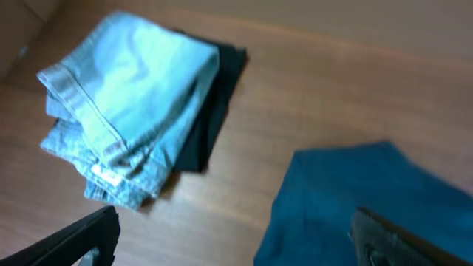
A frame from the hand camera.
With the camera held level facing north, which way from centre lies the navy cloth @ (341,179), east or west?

east

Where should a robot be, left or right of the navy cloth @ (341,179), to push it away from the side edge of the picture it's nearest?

right

